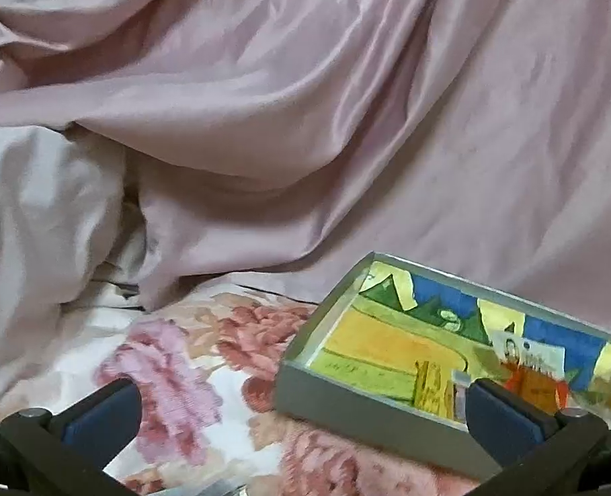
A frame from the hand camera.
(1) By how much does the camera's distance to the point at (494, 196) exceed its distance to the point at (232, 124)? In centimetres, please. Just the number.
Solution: 17.3
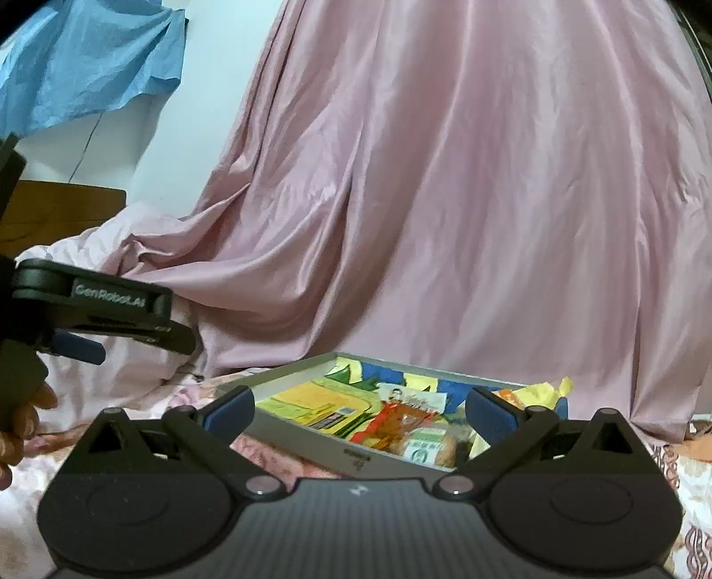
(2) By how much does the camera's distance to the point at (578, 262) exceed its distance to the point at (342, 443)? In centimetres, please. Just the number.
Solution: 19.9
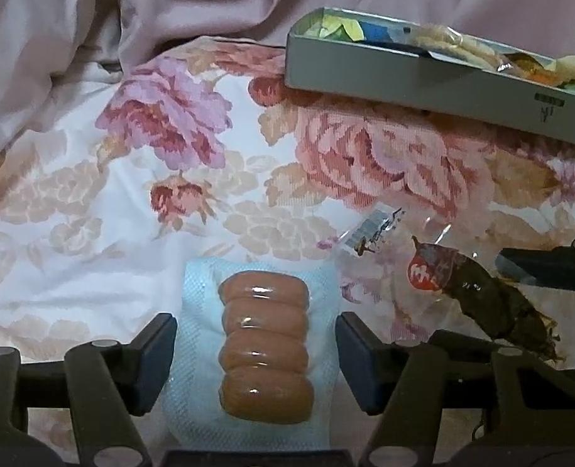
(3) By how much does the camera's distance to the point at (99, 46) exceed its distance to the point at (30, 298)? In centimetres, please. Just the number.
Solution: 20.6
